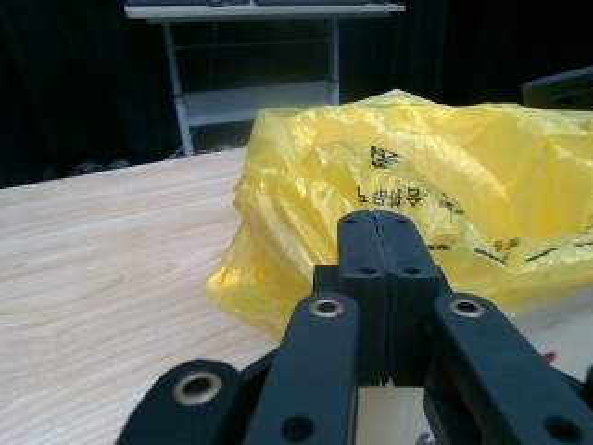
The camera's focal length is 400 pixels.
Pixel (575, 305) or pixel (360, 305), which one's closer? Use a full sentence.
Comparing pixel (360, 305) and pixel (575, 305), the smaller distance from the camera belongs to pixel (360, 305).

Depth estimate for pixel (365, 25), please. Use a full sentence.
In camera coordinates, pixel (365, 25) has a depth of 210.7 centimetres.

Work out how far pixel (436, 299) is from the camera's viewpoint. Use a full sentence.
By my estimate, pixel (436, 299) is 7.8 centimetres from the camera.

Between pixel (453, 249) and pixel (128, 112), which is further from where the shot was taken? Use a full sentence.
From the camera's viewpoint, the farther of pixel (128, 112) and pixel (453, 249) is pixel (128, 112).

